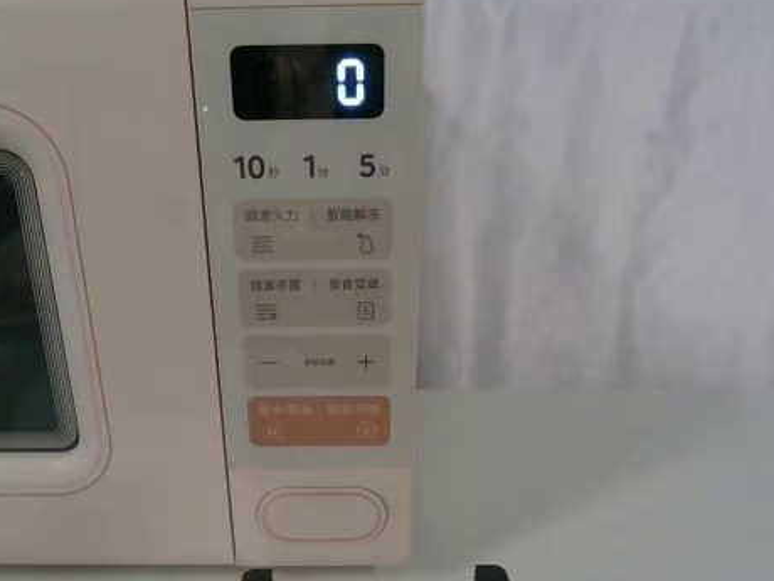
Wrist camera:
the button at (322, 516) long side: 5.7 cm
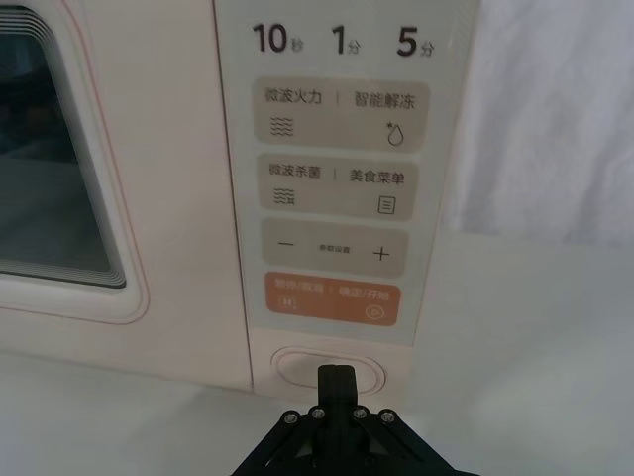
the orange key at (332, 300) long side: 5.8 cm
